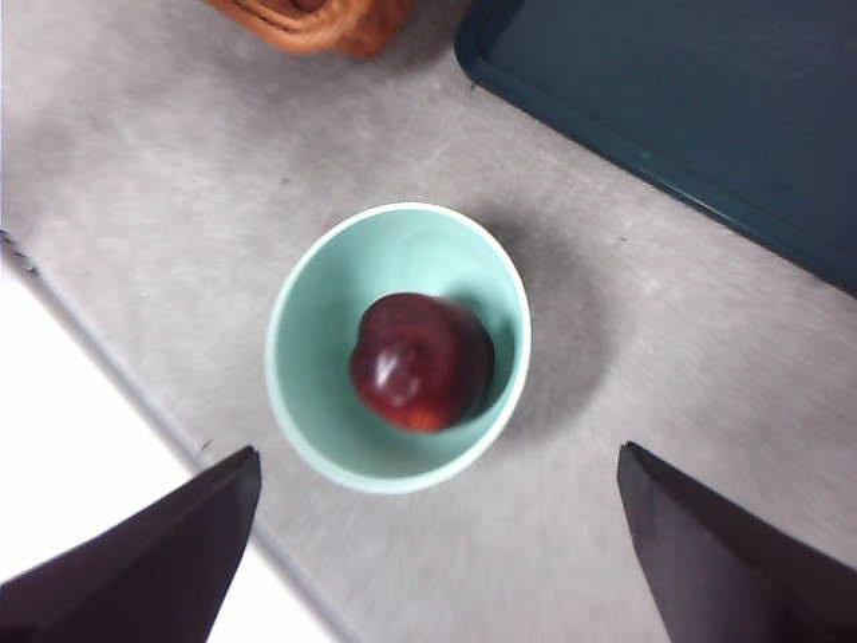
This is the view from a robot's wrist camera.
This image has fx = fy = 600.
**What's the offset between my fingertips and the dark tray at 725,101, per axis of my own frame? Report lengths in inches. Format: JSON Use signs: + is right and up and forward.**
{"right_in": 5.0, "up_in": 2.6, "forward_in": 7.3}

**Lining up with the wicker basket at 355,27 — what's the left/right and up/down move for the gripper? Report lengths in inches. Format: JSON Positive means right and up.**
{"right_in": -1.6, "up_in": 3.9}

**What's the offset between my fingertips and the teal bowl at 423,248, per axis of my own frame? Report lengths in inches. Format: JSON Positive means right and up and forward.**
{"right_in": -0.3, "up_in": 0.0, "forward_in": 6.9}

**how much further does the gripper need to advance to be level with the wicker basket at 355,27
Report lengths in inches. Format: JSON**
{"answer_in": 8.7}

